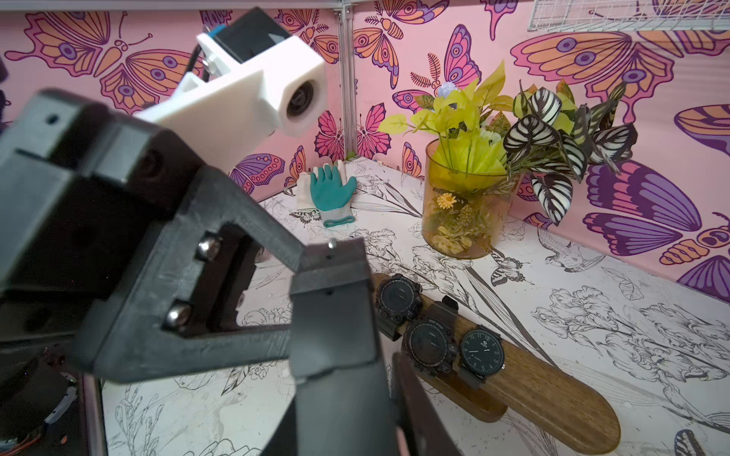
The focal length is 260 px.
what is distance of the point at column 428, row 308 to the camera 278 mm
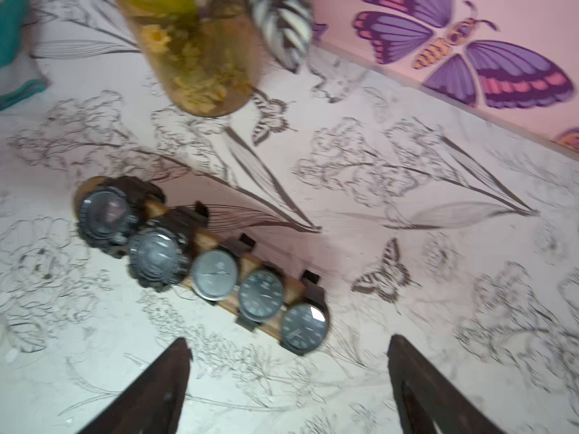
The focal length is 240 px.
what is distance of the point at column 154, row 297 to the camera 282 mm
